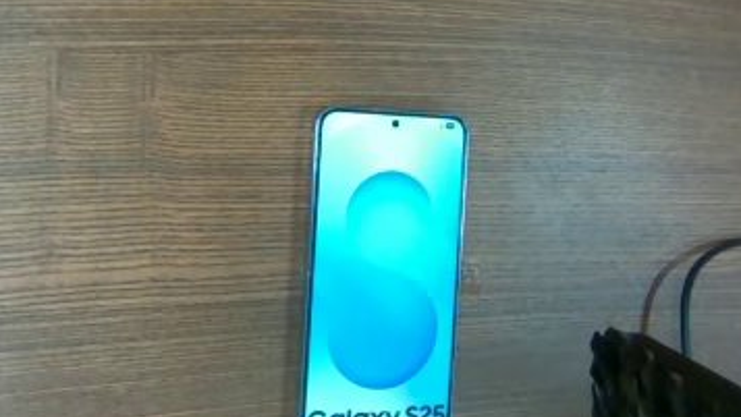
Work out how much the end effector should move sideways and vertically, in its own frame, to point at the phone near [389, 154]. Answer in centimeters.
right: 4.1 cm, down: 6.8 cm
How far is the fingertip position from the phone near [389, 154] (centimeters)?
approx. 20.3 cm
